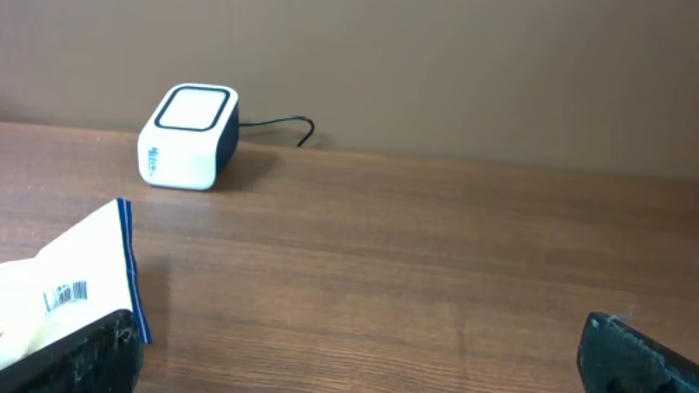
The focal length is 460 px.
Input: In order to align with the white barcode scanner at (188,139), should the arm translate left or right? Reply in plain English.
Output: Aligning the TCP with the white barcode scanner at (188,139) requires a shift to the left.
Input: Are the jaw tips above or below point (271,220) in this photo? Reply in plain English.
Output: The jaw tips appear below point (271,220) in the photo.
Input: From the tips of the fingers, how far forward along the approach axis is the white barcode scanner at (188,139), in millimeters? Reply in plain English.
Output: Ignoring sideways offset, the white barcode scanner at (188,139) is ahead of the fingertips along the gripper's pointing direction by 387 mm.
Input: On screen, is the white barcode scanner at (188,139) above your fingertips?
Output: Yes.
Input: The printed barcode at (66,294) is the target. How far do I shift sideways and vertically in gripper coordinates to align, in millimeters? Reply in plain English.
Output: To center the printed barcode at (66,294) on the tool axis, the gripper moves 198 mm left and 133 mm down.
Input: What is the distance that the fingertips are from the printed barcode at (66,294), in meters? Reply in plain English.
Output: From the fingertips, the distance to the printed barcode at (66,294) comes to 0.291 m.
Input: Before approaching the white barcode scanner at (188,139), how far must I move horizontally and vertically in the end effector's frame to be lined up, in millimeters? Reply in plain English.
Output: The in-plane displacement from the gripper axis to the white barcode scanner at (188,139) amounts to 189 mm left and 108 mm down.
